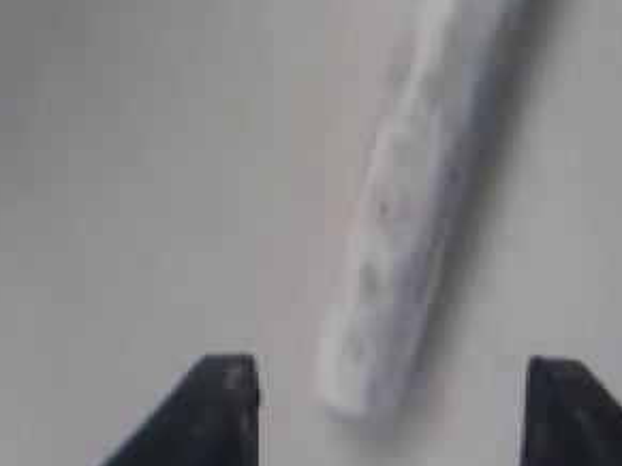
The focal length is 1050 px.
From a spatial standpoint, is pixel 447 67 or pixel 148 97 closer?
pixel 447 67

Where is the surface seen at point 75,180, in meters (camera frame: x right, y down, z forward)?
(-0.041, -0.009, 0.187)

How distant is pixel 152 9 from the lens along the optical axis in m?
0.168

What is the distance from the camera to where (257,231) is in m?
0.177

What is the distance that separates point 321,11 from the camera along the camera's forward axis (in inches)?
6.22

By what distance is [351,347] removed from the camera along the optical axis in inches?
6.92

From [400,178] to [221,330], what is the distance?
0.046 meters

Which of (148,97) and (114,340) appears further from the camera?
(114,340)

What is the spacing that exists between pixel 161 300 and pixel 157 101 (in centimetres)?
3.7

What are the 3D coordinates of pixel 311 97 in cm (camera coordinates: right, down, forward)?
(0.0, -2.1, 16.4)

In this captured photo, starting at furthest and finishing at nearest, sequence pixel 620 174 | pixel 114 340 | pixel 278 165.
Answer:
pixel 114 340 → pixel 278 165 → pixel 620 174

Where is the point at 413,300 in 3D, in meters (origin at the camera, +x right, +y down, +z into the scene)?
(0.017, 0.011, 0.169)

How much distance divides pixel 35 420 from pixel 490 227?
10.2 cm

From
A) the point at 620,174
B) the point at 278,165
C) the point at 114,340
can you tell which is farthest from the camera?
the point at 114,340

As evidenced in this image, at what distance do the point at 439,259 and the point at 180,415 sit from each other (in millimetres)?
73

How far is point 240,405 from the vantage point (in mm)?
106

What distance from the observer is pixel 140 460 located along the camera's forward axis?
93mm

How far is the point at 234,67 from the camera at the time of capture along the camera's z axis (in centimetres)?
16.7

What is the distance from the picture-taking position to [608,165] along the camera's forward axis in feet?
0.494

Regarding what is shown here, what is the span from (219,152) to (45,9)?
0.037 metres

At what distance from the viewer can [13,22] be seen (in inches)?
7.04

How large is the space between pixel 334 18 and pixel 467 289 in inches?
1.88
